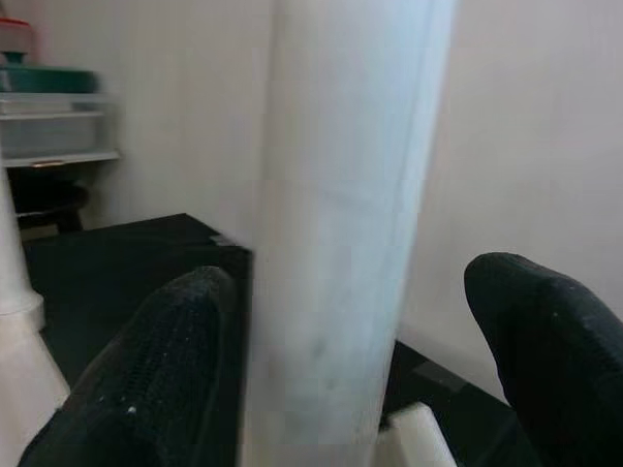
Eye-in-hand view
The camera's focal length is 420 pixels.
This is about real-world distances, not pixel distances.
The vector from pixel column 326, row 263 to pixel column 215, row 291 has a length of two centimetres.
The actual distance between pixel column 191, row 382 and pixel column 515, row 258 is close to seven centimetres.
The distance from the camera to pixel column 326, row 263 comes out to eight centimetres.
The z-distance from the camera to pixel column 521, row 342 is eight centimetres.
Pixel column 515, row 258 is at a depth of nine centimetres.
